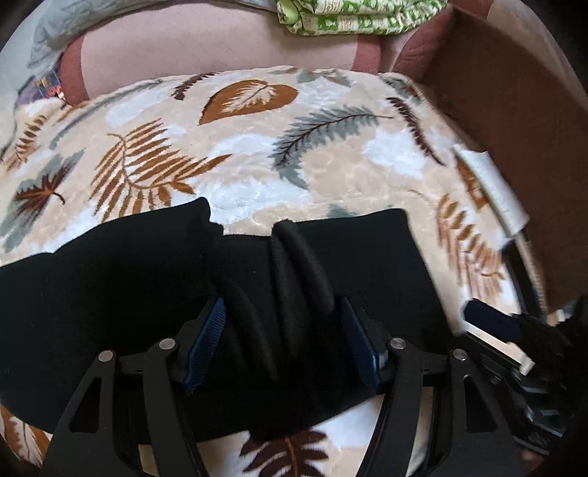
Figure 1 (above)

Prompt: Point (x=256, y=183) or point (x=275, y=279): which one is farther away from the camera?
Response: point (x=256, y=183)

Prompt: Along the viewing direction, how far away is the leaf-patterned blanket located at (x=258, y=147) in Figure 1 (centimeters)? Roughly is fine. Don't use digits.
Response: twenty-two centimetres

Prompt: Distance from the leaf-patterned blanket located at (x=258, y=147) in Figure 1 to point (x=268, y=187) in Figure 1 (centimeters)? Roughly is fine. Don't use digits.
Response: six centimetres

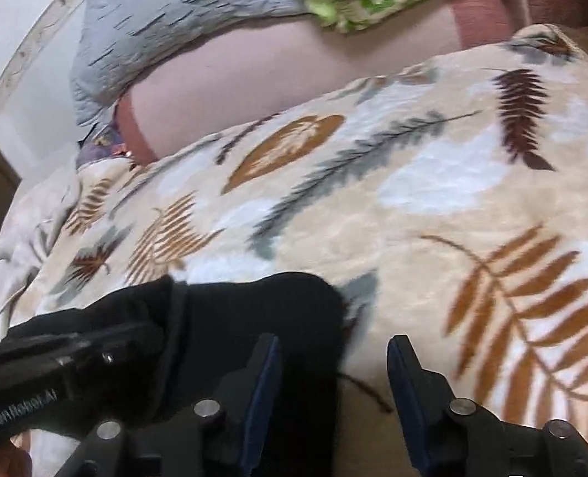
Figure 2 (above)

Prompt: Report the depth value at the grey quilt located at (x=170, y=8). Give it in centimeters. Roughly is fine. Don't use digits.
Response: forty-eight centimetres

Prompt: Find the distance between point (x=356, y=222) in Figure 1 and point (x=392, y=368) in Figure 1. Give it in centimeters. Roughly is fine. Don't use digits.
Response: eleven centimetres

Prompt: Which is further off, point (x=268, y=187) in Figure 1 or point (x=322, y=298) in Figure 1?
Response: point (x=268, y=187) in Figure 1

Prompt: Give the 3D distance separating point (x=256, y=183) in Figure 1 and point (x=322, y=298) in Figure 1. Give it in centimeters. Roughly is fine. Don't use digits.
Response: twelve centimetres

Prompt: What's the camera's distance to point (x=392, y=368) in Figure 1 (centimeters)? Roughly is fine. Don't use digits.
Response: six centimetres

